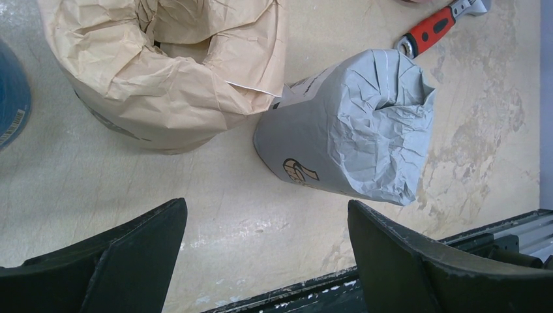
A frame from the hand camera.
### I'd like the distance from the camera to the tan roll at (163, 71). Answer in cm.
approx. 11.1 cm

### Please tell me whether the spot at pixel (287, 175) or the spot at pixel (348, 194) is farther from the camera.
the spot at pixel (287, 175)

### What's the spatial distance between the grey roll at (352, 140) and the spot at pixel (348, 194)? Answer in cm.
approx. 4.7 cm

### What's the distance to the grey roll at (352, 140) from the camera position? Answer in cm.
approx. 17.4 cm

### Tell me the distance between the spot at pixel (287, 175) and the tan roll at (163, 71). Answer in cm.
approx. 16.0 cm

